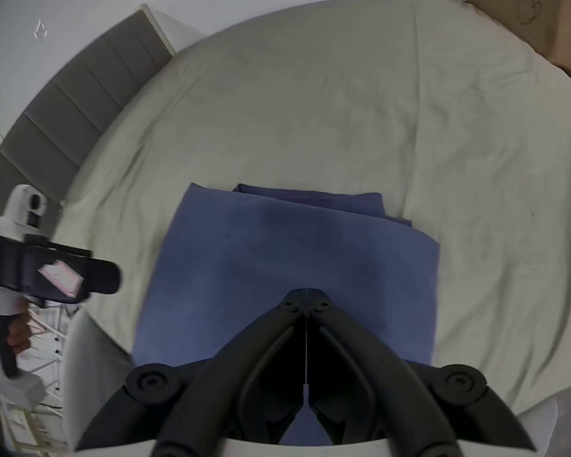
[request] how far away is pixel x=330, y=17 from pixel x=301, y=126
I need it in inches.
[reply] Roughly 20.0 in in a straight line.
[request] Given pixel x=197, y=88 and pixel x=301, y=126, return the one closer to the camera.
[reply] It looks like pixel x=301, y=126 is nearer.
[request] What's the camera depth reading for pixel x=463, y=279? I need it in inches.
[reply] 5.1 in.
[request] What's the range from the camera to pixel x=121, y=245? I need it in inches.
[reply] The depth is 10.7 in.
